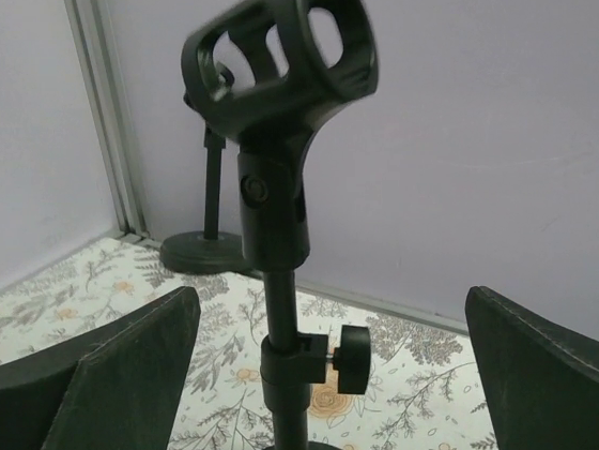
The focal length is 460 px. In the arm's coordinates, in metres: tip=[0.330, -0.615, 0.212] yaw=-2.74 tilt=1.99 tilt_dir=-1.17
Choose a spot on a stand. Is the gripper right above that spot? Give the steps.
Stand: pixel (271, 116)
Where the gripper would land: (334, 291)
Gap right in the image ≈ -0.017 m
Gap up in the image ≈ 0.001 m
Image right, in the arm's axes = (cos(yaw), sin(yaw)) = (cos(-2.74), sin(-2.74)) = (-0.920, -0.391)
Image up, in the arm's axes = (-sin(yaw), cos(yaw)) = (0.391, -0.920)
Move = gap right × image right + gap up × image up = -0.017 × (-0.920, -0.391) + 0.001 × (0.391, -0.920) = (0.016, 0.006) m
Goal = tip + move = (0.330, -0.615) + (0.016, 0.006) = (0.346, -0.609) m
Distance to move = √(0.016² + 0.006²) = 0.017 m
Lined up (within 0.02 m)? 0.017 < 0.02, so yes
